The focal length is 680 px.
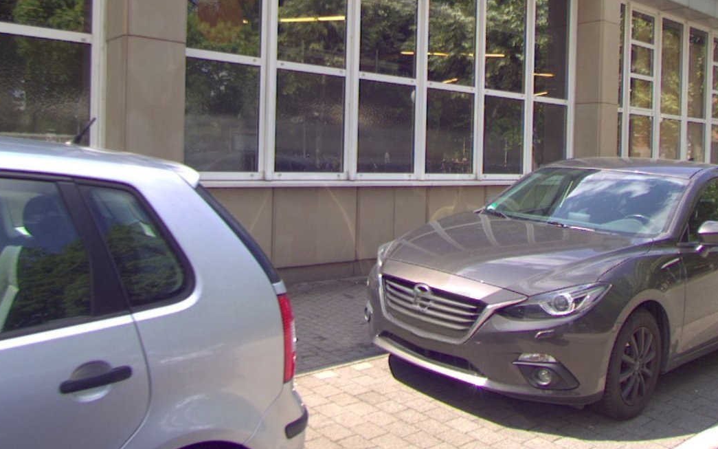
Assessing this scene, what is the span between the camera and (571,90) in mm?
10893

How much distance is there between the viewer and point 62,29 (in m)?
5.63

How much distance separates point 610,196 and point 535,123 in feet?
14.4

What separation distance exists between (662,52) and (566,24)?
2.80 meters

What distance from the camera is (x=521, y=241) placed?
4199 millimetres

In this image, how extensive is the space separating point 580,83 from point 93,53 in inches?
305

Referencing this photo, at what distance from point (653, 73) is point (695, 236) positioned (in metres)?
9.16

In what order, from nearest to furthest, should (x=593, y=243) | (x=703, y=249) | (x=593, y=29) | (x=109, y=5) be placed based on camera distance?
(x=593, y=243) < (x=703, y=249) < (x=109, y=5) < (x=593, y=29)

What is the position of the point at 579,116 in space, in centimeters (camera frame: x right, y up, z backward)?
(351, 167, -1092)

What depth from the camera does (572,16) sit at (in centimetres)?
1075

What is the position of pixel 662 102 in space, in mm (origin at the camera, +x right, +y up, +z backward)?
(5661, 2219, -12819)

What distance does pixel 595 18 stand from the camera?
417 inches

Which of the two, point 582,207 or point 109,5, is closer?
point 109,5

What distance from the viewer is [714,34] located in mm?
14224

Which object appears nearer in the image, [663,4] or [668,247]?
[668,247]

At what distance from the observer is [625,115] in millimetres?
12073

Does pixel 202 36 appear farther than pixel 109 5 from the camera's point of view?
Yes

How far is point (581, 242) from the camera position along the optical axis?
4190 mm

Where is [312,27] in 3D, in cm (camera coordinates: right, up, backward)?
(-177, 724, -2551)

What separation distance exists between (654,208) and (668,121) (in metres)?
7.66

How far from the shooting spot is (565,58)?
11.1 m

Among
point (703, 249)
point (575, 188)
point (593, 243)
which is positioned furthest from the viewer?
point (575, 188)

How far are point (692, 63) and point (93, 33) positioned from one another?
1192cm
